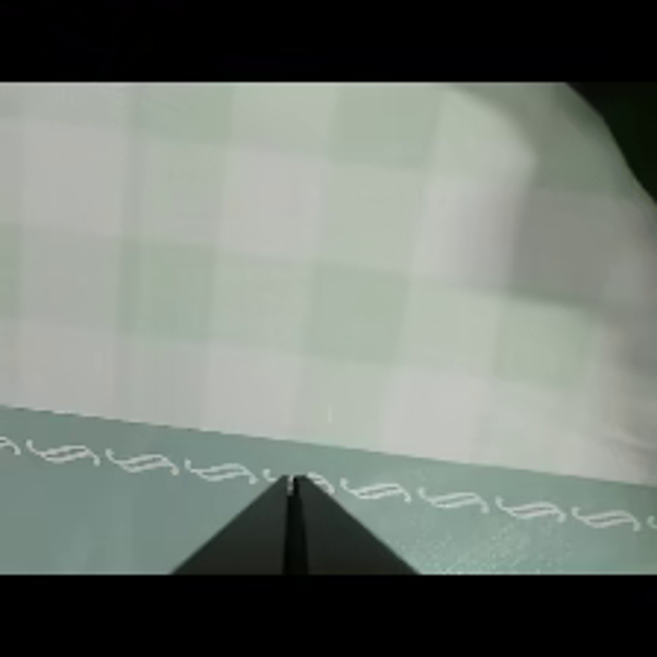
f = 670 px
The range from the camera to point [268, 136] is 26.2 centimeters.
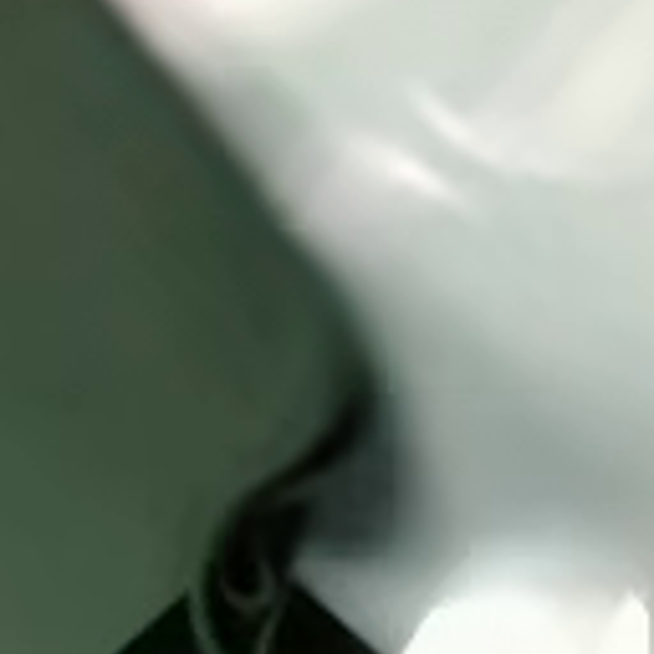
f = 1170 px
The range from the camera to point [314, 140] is 14.0 centimeters.
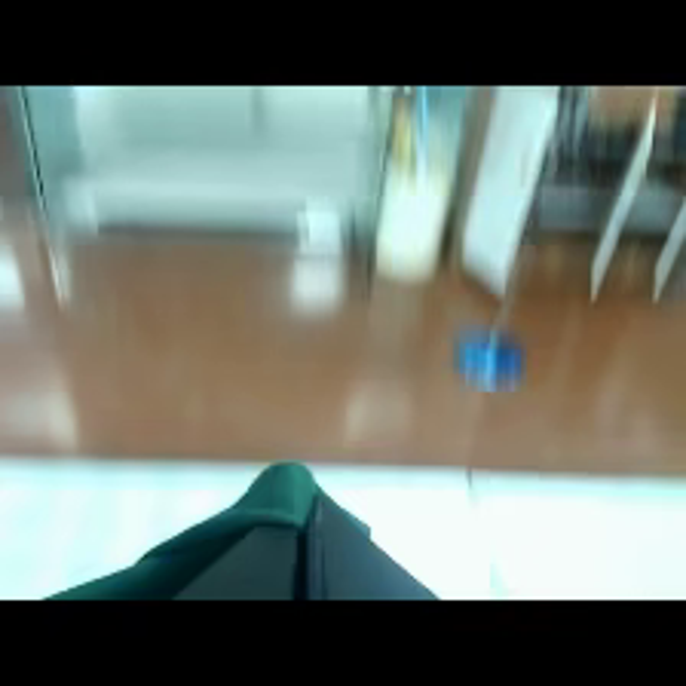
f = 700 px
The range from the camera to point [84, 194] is 102.9 centimeters.
